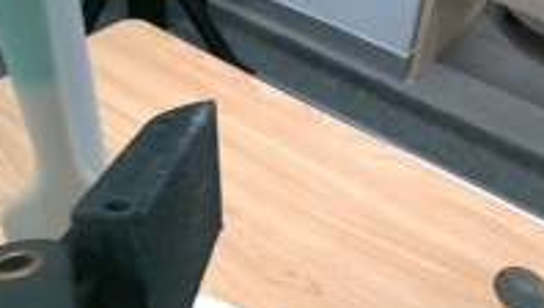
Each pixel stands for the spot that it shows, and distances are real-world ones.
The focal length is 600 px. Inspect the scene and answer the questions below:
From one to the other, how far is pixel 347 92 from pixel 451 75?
0.343 meters

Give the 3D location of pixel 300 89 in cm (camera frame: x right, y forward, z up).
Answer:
(8.4, 166.2, 18.1)

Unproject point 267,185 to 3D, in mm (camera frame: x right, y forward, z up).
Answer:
(-2, 561, -28)

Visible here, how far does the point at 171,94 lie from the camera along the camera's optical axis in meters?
0.653

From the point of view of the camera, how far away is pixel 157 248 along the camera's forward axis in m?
0.078

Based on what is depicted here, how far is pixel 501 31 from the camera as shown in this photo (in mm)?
1936

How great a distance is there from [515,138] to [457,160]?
0.204m

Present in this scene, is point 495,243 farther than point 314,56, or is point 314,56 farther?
point 314,56

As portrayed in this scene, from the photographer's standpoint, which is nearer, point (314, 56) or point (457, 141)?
point (457, 141)

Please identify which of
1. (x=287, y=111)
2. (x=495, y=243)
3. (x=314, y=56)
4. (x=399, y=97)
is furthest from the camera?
(x=314, y=56)

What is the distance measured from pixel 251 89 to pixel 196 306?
0.918 feet

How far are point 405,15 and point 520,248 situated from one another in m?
1.171

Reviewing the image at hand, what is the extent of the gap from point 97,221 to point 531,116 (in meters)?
1.718

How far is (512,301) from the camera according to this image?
47.8 cm

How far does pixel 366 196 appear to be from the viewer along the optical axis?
1.823ft

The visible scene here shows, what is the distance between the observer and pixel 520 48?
186.7 centimetres

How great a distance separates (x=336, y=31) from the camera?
5.770 ft

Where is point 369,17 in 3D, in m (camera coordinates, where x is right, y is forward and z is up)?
(0.280, 1.667, 0.389)

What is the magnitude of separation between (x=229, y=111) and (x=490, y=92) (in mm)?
1262

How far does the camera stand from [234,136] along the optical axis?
1.998 ft

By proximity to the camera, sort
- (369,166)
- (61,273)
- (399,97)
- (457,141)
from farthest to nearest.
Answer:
(399,97) > (457,141) > (369,166) > (61,273)

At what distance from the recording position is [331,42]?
178.5 centimetres

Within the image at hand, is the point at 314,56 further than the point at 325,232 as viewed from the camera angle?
Yes
